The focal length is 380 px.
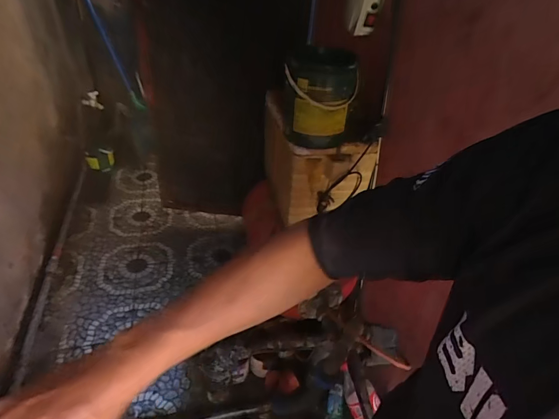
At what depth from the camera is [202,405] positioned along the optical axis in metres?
1.383

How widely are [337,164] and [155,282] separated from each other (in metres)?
1.223

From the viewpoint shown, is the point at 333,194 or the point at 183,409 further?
the point at 183,409

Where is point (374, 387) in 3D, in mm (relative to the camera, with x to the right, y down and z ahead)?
(294, 547, 1139)

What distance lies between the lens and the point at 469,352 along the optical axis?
23.5cm

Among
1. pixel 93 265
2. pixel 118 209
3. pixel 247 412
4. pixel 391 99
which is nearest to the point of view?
pixel 391 99

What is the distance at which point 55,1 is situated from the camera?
7.265 ft

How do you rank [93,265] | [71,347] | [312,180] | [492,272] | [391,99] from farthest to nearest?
[93,265]
[71,347]
[312,180]
[391,99]
[492,272]

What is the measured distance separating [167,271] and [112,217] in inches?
23.36

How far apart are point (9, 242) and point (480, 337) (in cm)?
179.9

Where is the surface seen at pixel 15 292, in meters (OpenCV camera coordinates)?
(-1.040, 0.326, 1.539)

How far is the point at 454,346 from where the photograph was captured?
0.250m

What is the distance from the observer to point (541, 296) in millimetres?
196

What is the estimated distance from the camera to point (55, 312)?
1653 millimetres

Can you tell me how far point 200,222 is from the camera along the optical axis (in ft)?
7.312

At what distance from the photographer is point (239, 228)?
214.8 centimetres

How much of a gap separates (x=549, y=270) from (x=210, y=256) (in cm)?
187.3

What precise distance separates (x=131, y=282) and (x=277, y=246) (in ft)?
5.323

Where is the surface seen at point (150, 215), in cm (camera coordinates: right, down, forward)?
(-74.9, 3.7, 223.5)

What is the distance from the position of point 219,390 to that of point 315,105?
1.053 m

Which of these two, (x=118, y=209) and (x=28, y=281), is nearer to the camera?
(x=28, y=281)

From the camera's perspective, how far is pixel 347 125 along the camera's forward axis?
929 mm
